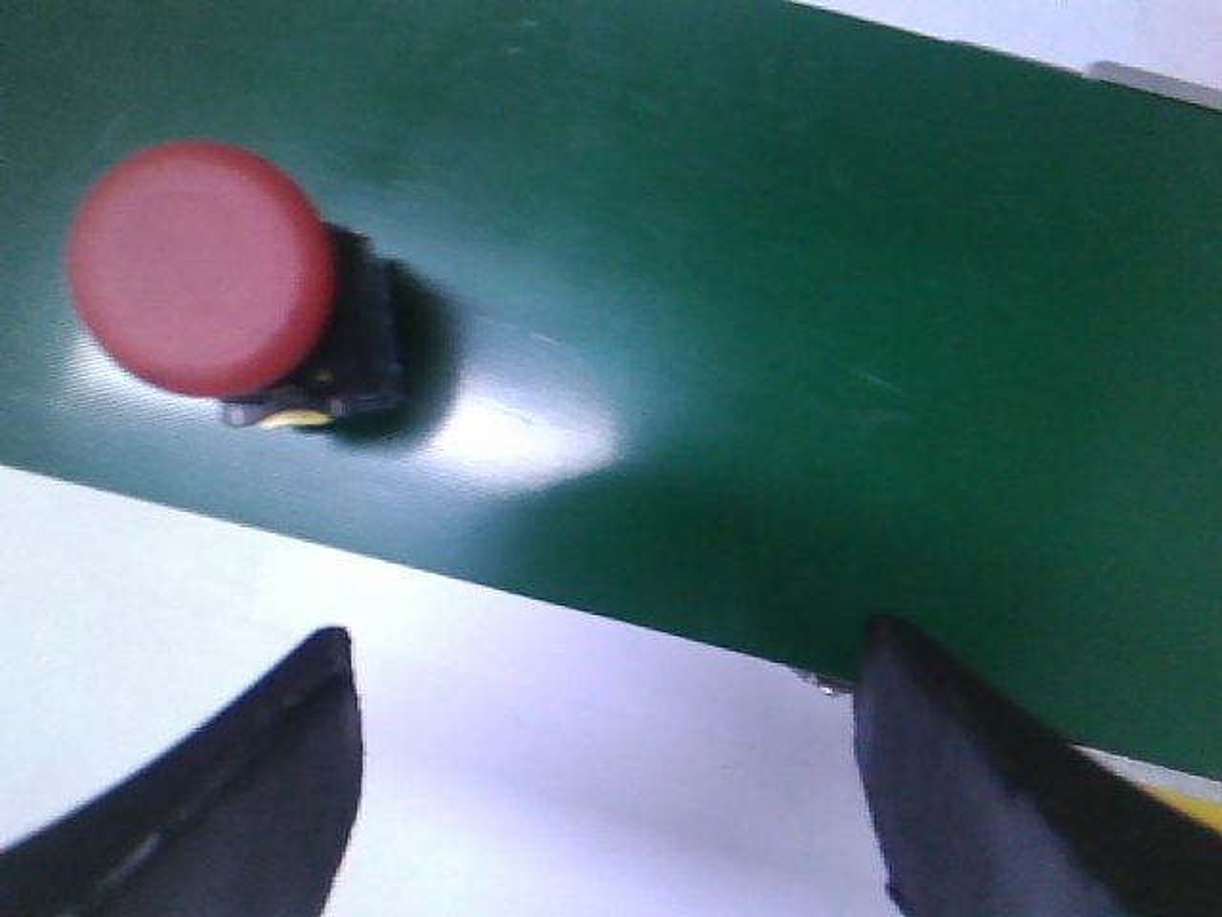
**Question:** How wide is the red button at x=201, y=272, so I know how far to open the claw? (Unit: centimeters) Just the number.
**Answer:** 3.5

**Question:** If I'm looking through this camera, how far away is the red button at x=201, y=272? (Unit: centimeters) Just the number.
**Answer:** 13.3

